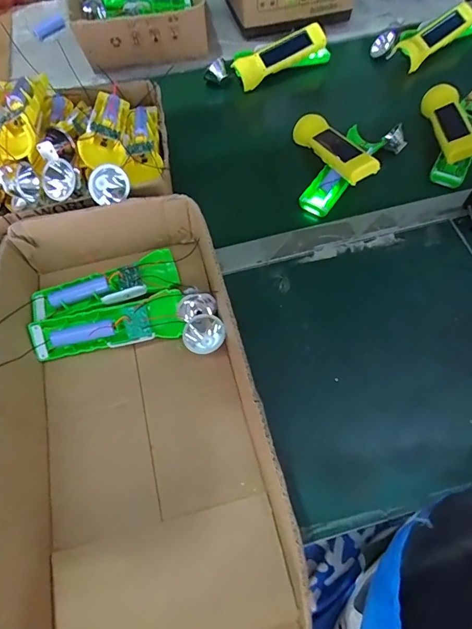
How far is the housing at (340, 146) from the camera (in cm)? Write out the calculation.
Edge pixels: (297, 120), (370, 176)
Actual span ≈ 12.4 cm
Span in pixels = √((370 - 297)² + (176 - 120)²) = 92 px
Focal length ≈ 400 px
Depth = focal length × actual span / span in pixels = 400 × 12.4 / 92 = 53.9 cm
